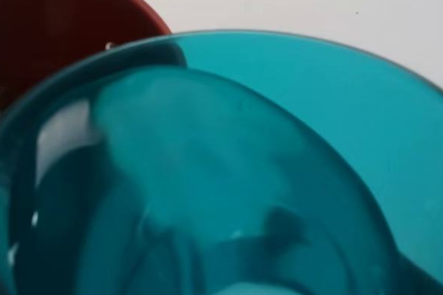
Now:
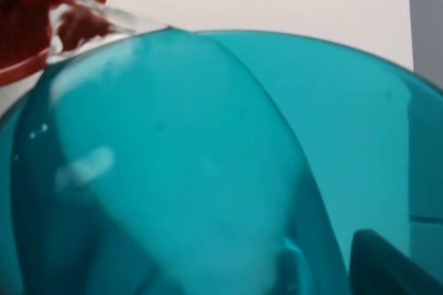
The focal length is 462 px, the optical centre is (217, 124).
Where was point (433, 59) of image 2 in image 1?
out of view
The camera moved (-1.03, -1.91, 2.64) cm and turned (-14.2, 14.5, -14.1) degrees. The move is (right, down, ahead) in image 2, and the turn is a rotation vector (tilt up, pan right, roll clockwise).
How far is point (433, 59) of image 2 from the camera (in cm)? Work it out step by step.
Same point in image 1: out of view, so can't triangulate
Depth ≈ 46.1 cm
